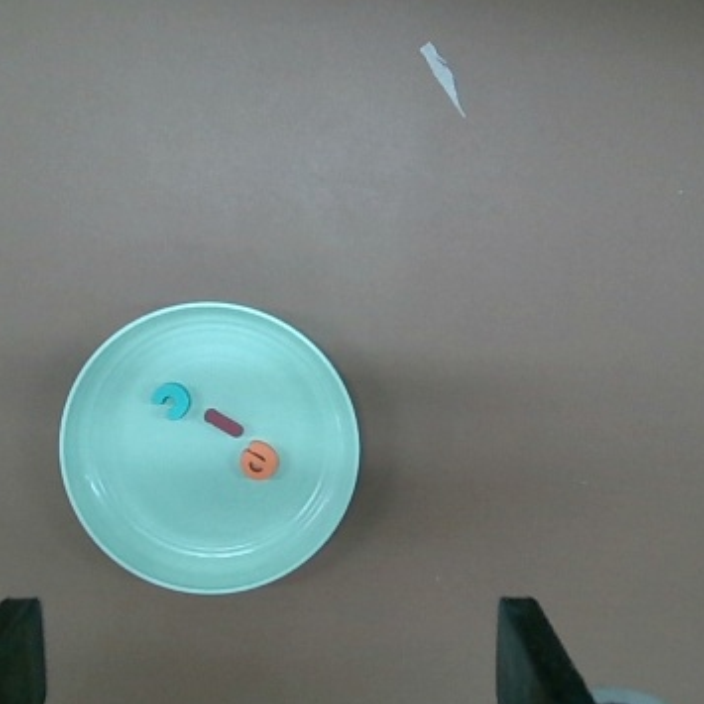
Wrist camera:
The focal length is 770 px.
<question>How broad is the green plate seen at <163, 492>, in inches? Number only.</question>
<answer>7.7</answer>
